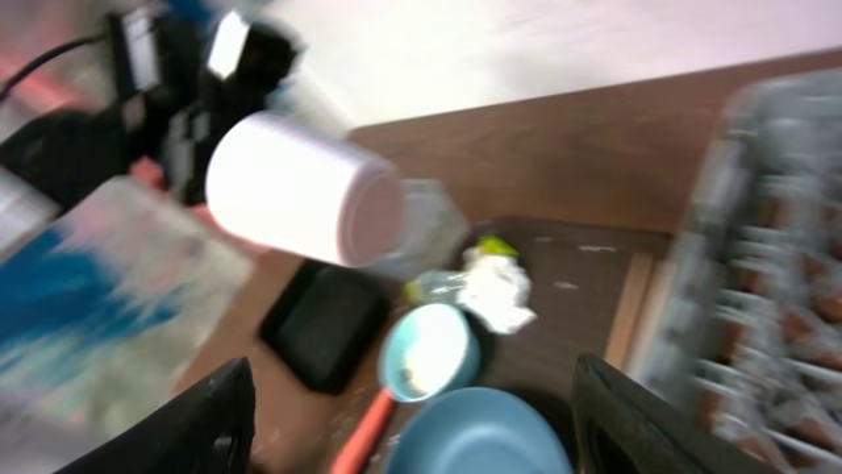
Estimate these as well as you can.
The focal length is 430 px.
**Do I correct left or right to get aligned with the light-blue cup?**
Looks like right.

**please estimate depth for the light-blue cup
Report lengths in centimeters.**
Depth: 53.6 centimetres.

